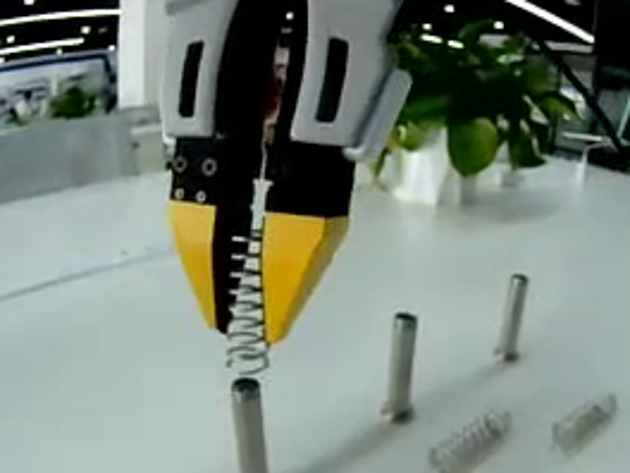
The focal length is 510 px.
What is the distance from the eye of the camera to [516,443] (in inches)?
8.92

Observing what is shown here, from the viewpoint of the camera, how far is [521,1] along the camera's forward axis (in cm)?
501.4

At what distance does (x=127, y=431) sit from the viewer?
239 mm

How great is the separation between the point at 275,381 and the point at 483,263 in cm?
30.1

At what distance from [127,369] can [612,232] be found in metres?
0.71

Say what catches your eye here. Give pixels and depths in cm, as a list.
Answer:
- thin silver coil spring (251, 302): 16.9 cm

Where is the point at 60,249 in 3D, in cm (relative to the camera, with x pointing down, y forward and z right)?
(0.2, 56.3, -30.8)

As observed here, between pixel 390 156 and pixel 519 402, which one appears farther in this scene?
pixel 390 156

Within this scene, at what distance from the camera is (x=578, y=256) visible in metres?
0.55

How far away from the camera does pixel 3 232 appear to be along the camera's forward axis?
67.9 centimetres

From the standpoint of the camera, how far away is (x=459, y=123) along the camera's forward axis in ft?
2.23

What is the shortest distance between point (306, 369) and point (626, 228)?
0.69 meters

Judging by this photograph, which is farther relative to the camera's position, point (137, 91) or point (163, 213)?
point (137, 91)

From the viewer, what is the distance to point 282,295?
15.6 cm

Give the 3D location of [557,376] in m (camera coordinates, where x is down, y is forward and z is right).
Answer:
(0.085, 0.291, 0.157)

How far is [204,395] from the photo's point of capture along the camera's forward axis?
27.3cm

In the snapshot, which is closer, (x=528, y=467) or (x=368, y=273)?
(x=528, y=467)

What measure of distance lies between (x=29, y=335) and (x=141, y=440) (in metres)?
0.18
